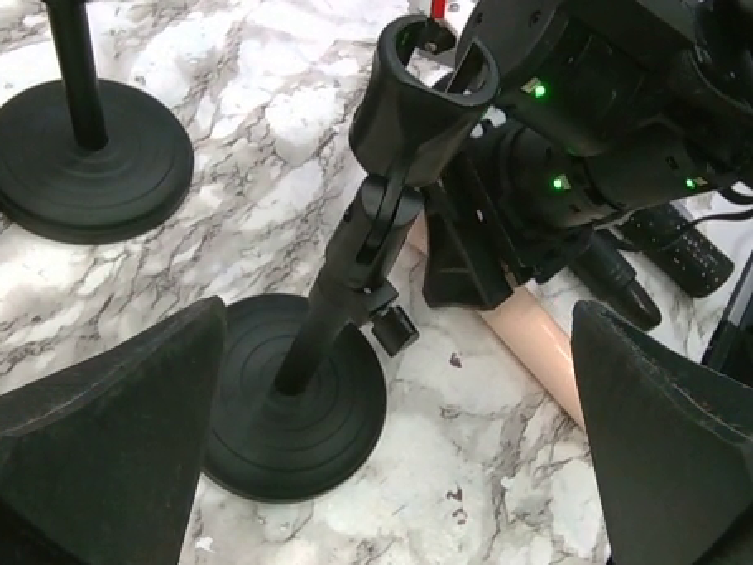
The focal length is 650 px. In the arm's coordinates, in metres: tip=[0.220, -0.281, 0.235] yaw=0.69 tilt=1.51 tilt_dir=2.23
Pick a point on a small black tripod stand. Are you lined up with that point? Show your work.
Small black tripod stand: pixel (298, 415)
Where the gripper would land if it went straight down: (258, 521)
Offset right in the image ≈ 0.011 m
Offset up in the image ≈ 0.048 m
Image right, in the arm's axes = (cos(yaw), sin(yaw)) = (cos(0.69), sin(0.69)) = (0.771, 0.637)
Image up, in the arm's axes = (-sin(yaw), cos(yaw)) = (-0.637, 0.771)
Move = offset right × image right + offset up × image up = 0.011 × (0.771, 0.637) + 0.048 × (-0.637, 0.771) = (-0.022, 0.044) m
Goal = tip + move = (0.220, -0.281) + (-0.022, 0.044) = (0.198, -0.237) m
Distance to move = √((-0.022)² + 0.044²) = 0.049 m
Lined up (within 0.02 m)? 0.049 ≥ 0.02, so no
